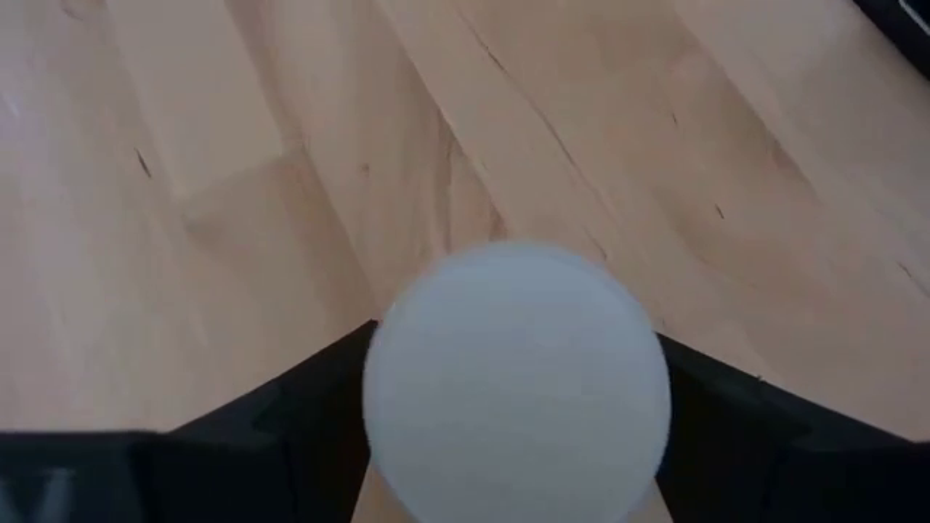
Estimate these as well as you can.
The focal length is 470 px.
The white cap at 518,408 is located 43 mm from the end effector's fingertips.
